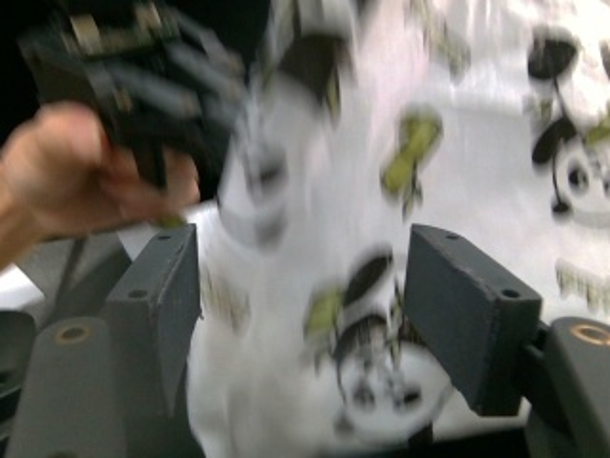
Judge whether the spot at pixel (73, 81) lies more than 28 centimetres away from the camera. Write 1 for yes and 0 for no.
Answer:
0
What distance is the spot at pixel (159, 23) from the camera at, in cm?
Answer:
17.4
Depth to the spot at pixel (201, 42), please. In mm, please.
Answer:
178
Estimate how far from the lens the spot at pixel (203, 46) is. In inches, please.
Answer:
6.9
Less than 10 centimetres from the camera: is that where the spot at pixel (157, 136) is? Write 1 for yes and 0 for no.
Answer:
0
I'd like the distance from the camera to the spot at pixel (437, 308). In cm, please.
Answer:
9.4
